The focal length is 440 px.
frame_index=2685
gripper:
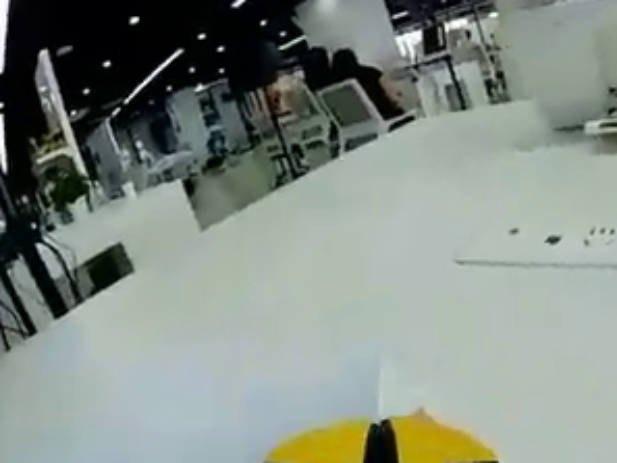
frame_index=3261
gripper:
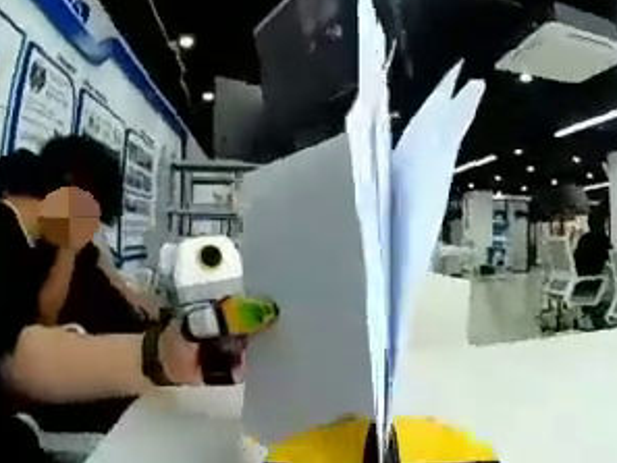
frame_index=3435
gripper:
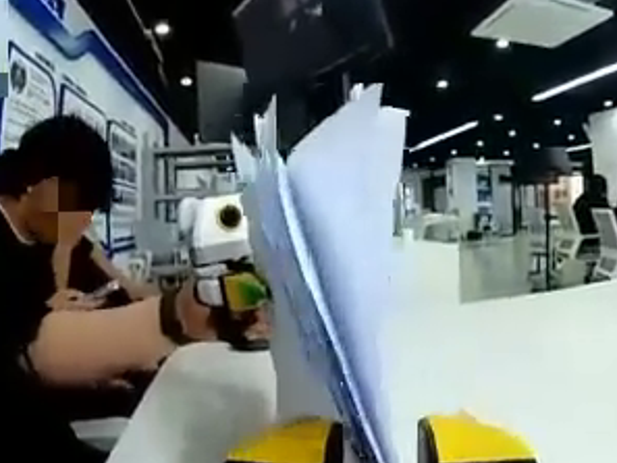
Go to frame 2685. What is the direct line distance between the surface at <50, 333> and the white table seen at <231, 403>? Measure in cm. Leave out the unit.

38.3

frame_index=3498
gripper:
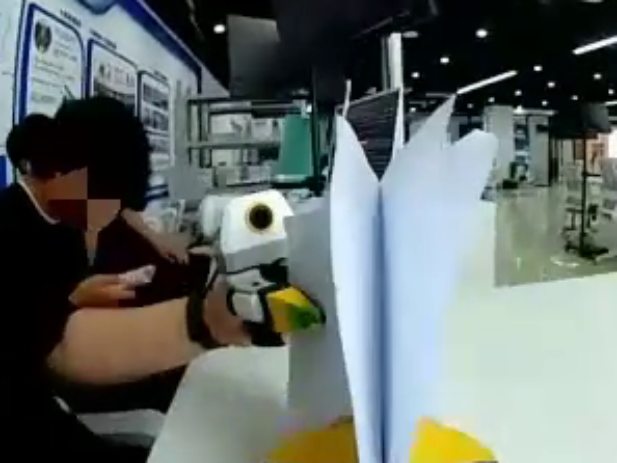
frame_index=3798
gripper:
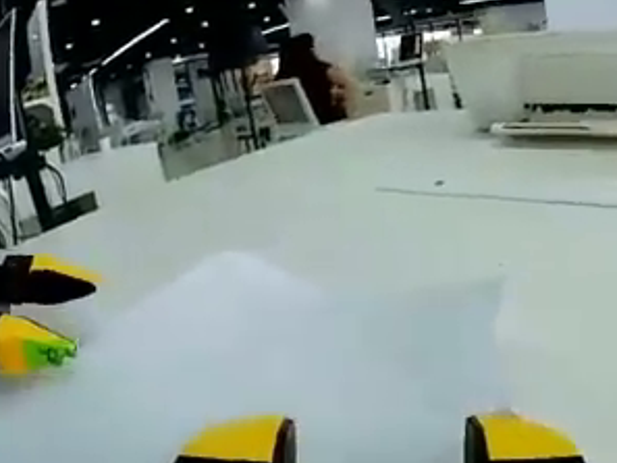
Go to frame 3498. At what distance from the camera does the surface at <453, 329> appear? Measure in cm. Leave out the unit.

60.6

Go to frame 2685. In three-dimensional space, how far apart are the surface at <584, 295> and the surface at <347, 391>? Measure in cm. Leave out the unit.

12.1

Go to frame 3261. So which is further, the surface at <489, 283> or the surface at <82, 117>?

surface at <489, 283>

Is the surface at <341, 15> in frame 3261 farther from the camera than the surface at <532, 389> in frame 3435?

Yes

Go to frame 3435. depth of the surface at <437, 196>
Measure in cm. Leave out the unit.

510.8

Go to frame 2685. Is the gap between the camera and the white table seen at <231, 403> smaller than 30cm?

Yes

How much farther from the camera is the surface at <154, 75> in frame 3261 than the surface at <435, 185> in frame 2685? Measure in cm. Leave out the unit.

365.6

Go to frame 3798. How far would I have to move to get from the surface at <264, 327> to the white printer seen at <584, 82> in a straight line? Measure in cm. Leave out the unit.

55.6

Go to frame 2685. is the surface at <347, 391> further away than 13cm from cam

Yes

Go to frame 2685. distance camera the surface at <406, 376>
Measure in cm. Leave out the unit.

18.3

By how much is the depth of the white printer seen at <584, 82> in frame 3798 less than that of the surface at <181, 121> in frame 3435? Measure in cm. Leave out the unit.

543.5

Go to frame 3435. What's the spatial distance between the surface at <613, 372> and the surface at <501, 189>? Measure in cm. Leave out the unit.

499.8

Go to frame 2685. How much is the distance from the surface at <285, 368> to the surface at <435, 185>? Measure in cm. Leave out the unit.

27.6

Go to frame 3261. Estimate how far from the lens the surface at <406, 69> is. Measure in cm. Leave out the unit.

76.3

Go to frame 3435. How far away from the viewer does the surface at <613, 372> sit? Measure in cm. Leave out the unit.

37.1

